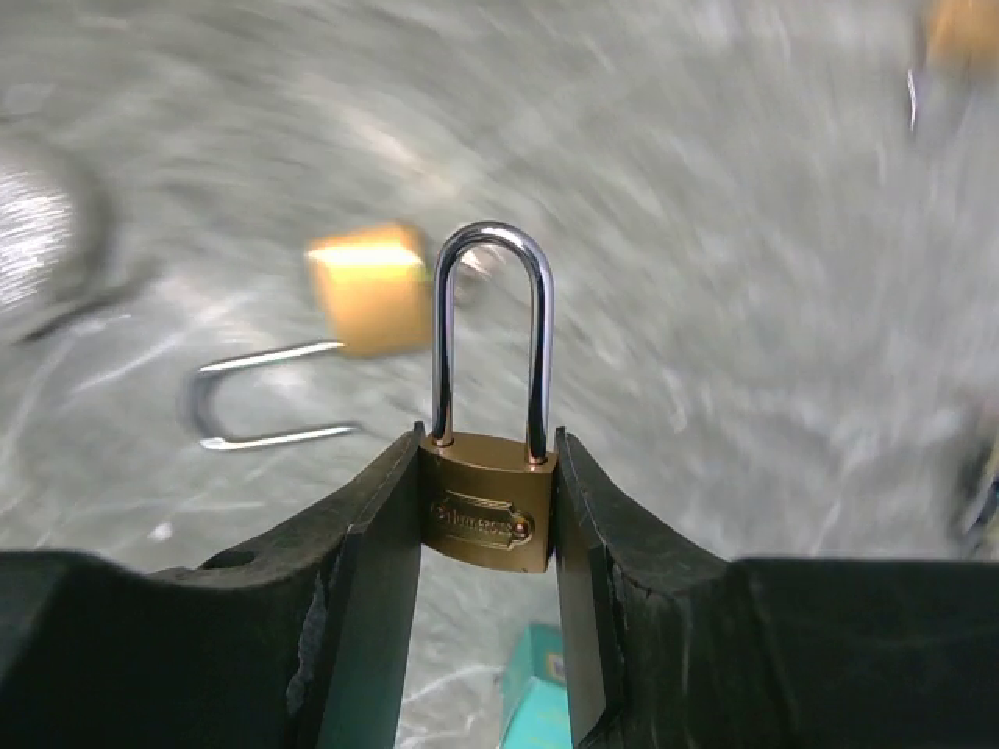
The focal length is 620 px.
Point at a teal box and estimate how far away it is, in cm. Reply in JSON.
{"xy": [536, 701], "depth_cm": 26.3}
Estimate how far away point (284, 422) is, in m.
0.300
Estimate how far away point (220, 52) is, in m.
0.284
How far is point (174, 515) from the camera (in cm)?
30.5
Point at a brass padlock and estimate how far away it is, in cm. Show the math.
Location: (487, 487)
Edge pixels: (480, 565), (504, 225)
Size in pixels = √((504 - 480)² + (565 - 225)²) = 341 px
True size ≈ 7.2 cm
Depth = focal length · true size / size in pixels = 620 · 7.2 / 341 = 13.1 cm
